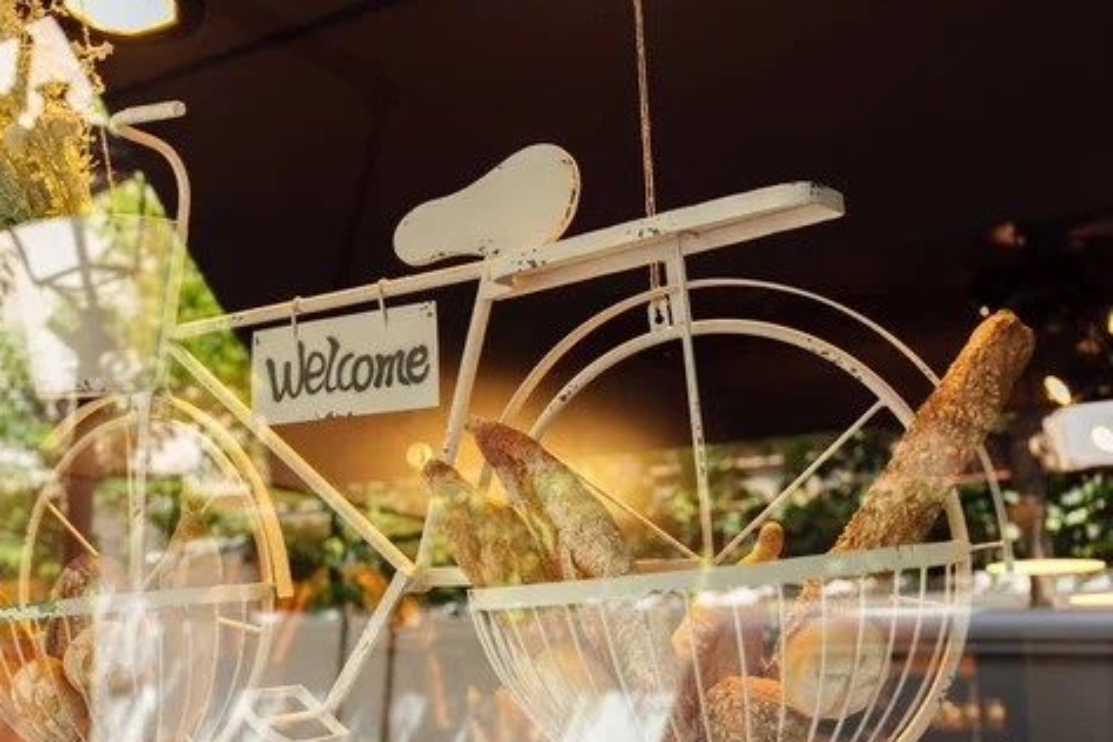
(1) Planning a pinch grasp: is the bread loaf at pixel x=905, y=513 narrower than the 0.5 feet finger gap?
Solution: Yes.
(2) Of the bread loaf at pixel x=905, y=513 and the welcome sign, which has the smaller depth? Answer in a sentence.
Solution: The bread loaf sits closer.
(3) Guess the length of the bread loaf at pixel x=905, y=513. Report lengths in feet. Tell me briefly.
Solution: around 1.5 feet
(4) What's the camera depth reading for the basket of bread at pixel x=733, y=632 in feet? Answer in a sentence.
Solution: That's 6.7 feet.
